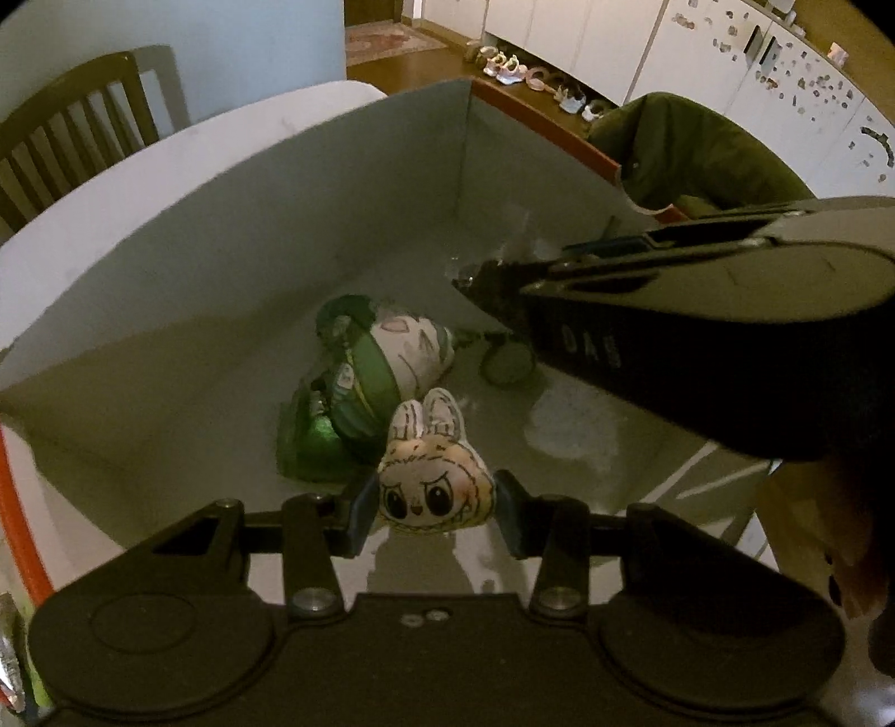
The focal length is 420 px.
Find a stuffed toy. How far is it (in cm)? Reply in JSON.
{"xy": [436, 485], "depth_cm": 12.7}
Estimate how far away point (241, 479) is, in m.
0.190
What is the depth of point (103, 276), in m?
0.114
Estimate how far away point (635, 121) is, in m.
0.449
